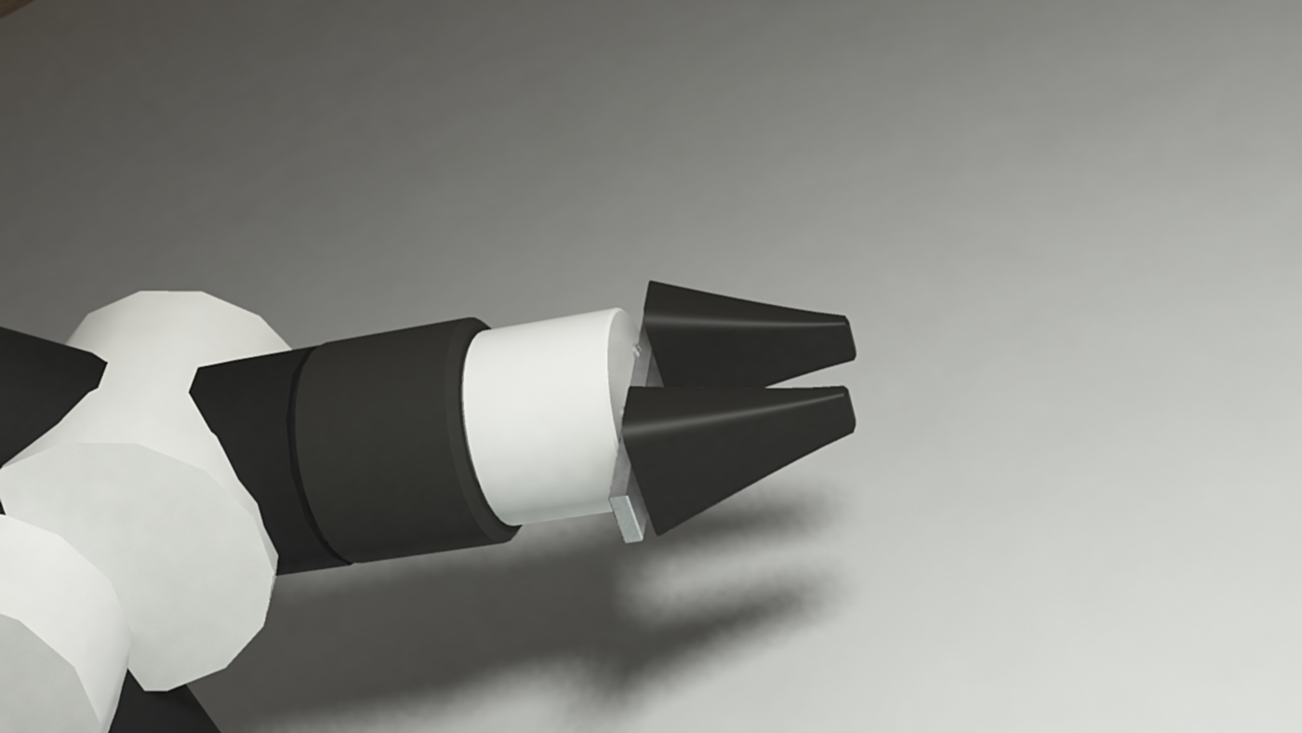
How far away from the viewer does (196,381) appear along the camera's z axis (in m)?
0.544

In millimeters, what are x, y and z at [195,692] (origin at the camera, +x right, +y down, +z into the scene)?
(-207, 148, 753)

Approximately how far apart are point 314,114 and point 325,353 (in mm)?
1009

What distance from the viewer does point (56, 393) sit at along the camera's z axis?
20.51 inches

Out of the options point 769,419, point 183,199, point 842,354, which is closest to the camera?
point 769,419

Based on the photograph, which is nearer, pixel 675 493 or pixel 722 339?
pixel 675 493

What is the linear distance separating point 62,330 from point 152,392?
0.799m

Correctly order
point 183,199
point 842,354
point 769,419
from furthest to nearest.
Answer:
point 183,199
point 842,354
point 769,419

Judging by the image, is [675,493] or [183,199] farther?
[183,199]

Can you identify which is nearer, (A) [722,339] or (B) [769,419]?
(B) [769,419]

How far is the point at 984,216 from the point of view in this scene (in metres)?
0.827

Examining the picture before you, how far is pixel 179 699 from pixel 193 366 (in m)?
0.114

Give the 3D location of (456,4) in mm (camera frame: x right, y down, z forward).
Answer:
(-192, -356, 1629)

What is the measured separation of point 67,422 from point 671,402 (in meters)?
0.189

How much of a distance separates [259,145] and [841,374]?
2.880 ft

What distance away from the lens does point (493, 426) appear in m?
0.508

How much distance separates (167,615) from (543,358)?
0.150 meters

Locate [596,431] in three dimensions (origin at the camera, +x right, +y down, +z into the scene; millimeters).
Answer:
(-16, 20, 500)

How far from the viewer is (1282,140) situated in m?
0.770

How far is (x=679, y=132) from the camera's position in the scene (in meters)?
1.093

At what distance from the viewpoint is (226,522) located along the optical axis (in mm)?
518

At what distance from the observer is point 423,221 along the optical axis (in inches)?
45.24

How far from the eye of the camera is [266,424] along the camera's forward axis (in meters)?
0.522
